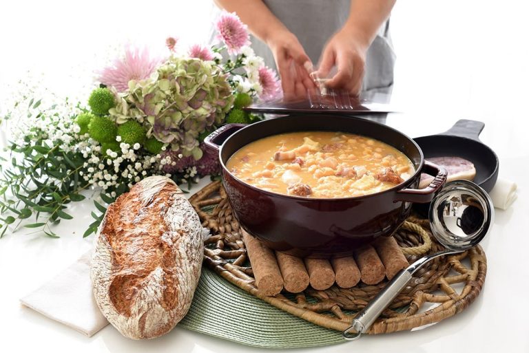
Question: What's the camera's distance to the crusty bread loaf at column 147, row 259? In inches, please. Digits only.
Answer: 41.8

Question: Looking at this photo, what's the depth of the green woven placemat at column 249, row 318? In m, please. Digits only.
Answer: 1.055

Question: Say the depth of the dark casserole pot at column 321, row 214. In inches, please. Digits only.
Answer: 40.1

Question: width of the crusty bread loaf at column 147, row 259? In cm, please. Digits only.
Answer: 13.5

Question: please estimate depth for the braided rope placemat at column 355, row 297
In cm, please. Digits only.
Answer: 106.8

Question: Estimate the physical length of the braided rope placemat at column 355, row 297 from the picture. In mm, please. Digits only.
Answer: 350

